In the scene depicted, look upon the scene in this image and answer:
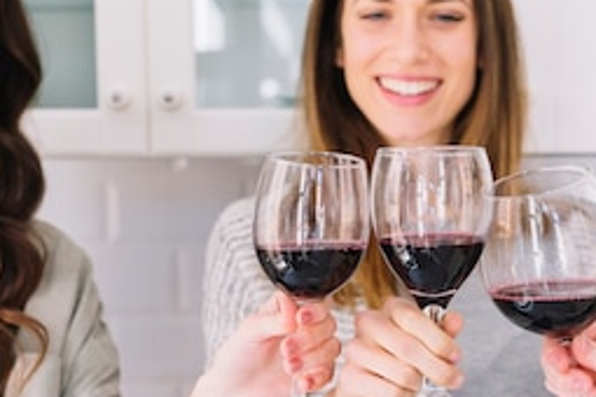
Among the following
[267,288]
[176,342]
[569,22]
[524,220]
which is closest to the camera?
[524,220]

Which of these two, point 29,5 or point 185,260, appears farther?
point 185,260

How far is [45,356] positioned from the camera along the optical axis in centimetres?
134

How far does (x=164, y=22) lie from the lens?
1640 millimetres

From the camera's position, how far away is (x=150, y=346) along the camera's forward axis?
2.05 metres

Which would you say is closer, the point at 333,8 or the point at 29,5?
the point at 333,8

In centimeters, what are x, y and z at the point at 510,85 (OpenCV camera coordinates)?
(24, -13, 141)

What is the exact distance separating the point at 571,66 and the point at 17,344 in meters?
0.76

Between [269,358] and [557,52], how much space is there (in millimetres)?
689

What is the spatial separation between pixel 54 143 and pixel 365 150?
45cm

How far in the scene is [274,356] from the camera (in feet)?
3.60

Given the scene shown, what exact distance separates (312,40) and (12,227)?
40cm

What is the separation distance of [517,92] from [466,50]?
10 centimetres

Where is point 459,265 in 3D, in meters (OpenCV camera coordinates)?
(0.13, 0.05, 0.98)

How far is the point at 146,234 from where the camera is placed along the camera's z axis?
2.05 metres

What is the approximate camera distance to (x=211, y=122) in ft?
5.41

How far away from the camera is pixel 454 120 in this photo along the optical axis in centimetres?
143

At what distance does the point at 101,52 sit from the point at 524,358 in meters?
0.69

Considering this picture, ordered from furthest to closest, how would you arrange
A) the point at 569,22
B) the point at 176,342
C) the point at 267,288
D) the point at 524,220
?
the point at 176,342
the point at 569,22
the point at 267,288
the point at 524,220

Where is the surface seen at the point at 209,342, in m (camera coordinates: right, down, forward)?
(-0.10, 0.16, 1.36)

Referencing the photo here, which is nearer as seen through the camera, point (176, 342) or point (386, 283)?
point (386, 283)

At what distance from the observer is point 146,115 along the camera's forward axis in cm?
166

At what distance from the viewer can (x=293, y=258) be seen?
97 centimetres
